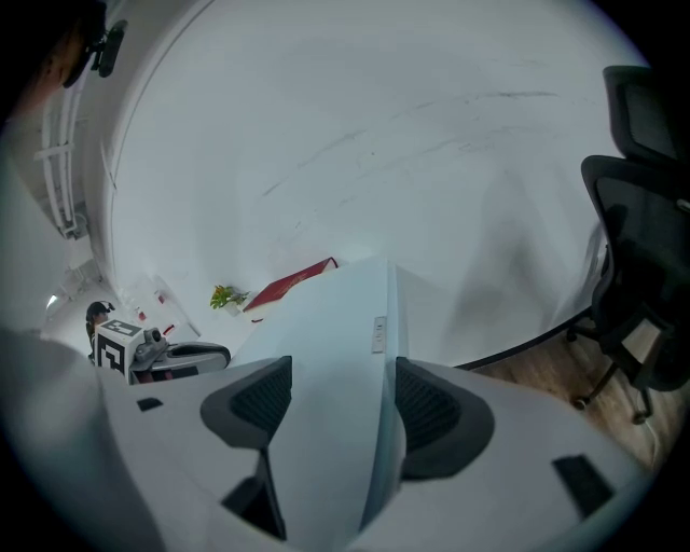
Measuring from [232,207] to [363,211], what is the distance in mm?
439

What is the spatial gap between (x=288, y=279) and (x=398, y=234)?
1.185 feet

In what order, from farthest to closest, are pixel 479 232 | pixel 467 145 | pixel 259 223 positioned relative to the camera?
1. pixel 259 223
2. pixel 479 232
3. pixel 467 145

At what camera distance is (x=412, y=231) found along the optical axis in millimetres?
410

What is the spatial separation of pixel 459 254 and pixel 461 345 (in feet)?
1.36

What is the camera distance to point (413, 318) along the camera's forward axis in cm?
54.7

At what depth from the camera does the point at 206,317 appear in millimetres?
835

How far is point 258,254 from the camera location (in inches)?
21.03

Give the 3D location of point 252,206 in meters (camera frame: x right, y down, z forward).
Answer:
(-0.292, -0.224, 0.449)

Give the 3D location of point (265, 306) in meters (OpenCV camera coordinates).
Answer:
(-0.214, 0.079, 0.408)

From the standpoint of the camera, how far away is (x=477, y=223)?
1.184 ft

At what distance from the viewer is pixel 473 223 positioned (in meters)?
0.36

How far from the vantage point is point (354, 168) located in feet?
1.18

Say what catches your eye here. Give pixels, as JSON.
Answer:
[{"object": "slab", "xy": [346, 314]}]

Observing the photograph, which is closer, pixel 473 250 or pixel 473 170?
pixel 473 170

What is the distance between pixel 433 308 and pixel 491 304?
222mm

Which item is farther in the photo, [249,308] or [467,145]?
[249,308]

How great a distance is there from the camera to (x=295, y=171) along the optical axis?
1.260 ft
